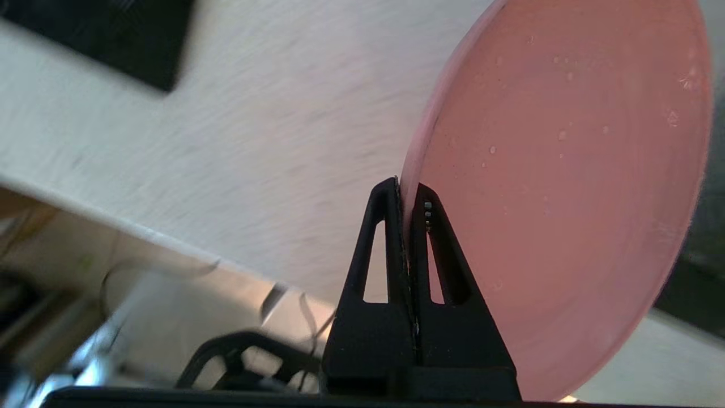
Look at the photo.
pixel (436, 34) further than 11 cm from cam yes
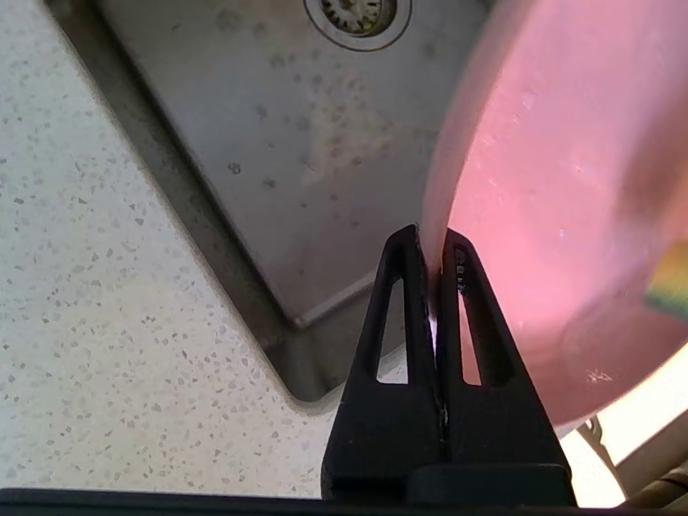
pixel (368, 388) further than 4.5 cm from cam yes
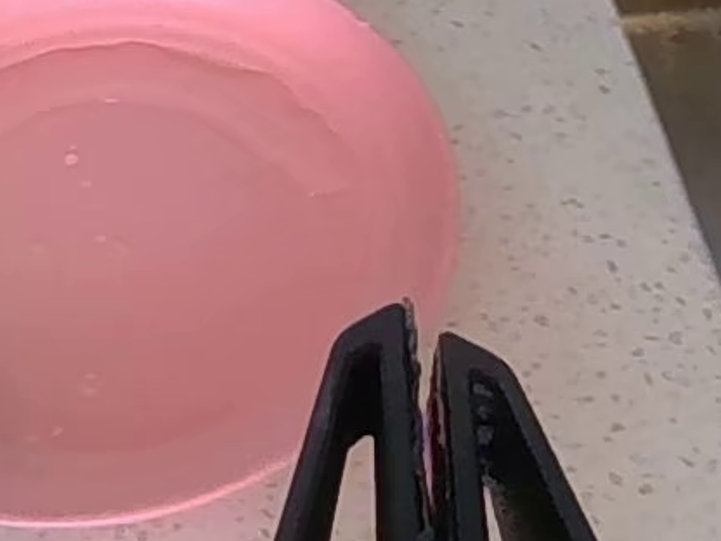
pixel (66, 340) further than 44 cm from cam no
